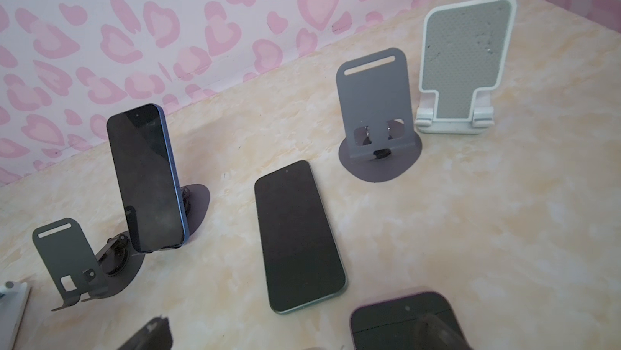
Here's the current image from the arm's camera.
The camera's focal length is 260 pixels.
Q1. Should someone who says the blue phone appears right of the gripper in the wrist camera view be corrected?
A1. yes

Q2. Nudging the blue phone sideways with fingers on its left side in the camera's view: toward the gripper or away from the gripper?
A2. toward the gripper

